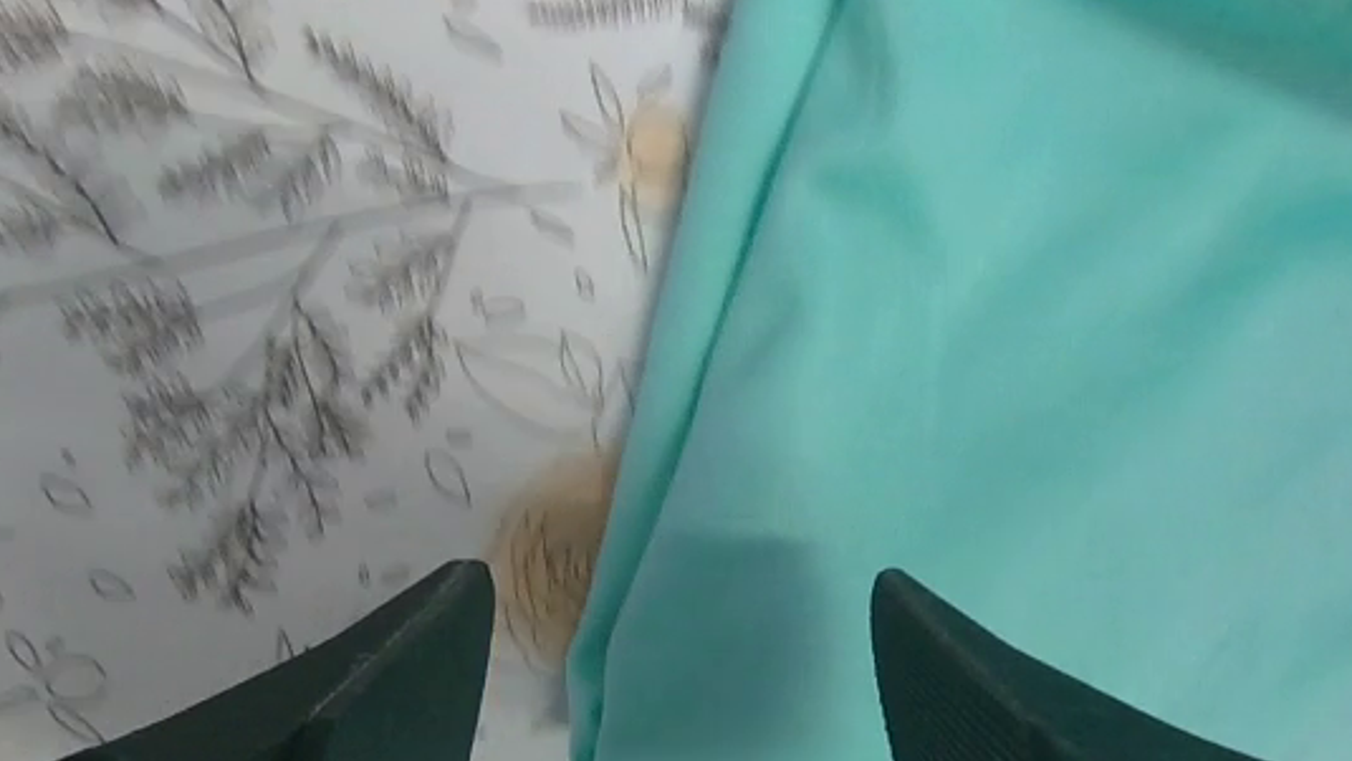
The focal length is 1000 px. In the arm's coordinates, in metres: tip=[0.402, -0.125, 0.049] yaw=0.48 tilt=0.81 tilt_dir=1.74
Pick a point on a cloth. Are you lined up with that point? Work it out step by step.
Cloth: pixel (1087, 304)
Where the gripper would land if it went straight down: (635, 557)
Gap right in the picture ≈ 0.090 m
Gap up in the picture ≈ 0.045 m
Picture right, in the arm's axes = (cos(yaw), sin(yaw)) = (cos(0.48), sin(0.48)) = (0.887, 0.462)
Picture up, in the arm's axes = (-sin(yaw), cos(yaw)) = (-0.462, 0.887)
Move = gap right × picture right + gap up × picture up = 0.090 × (0.887, 0.462) + 0.045 × (-0.462, 0.887) = (0.059, 0.081) m
New position = tip + move = (0.402, -0.125) + (0.059, 0.081) = (0.461, -0.044) m
Distance to move = √(0.059² + 0.081²) = 0.100 m
Lined up (within 0.02 m)? 0.100 ≥ 0.02, so no
